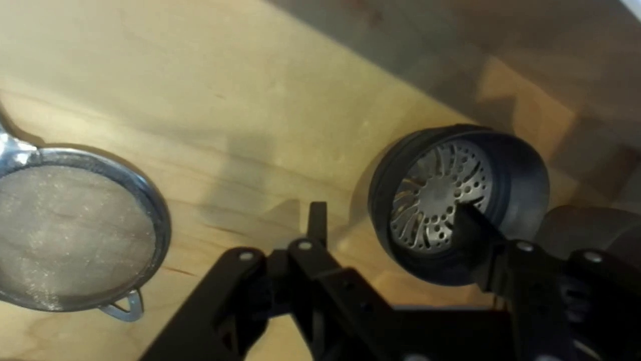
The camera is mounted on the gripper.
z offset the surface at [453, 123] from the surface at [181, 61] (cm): 5.3
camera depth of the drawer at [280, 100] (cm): 16.5
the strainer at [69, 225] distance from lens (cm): 15.2
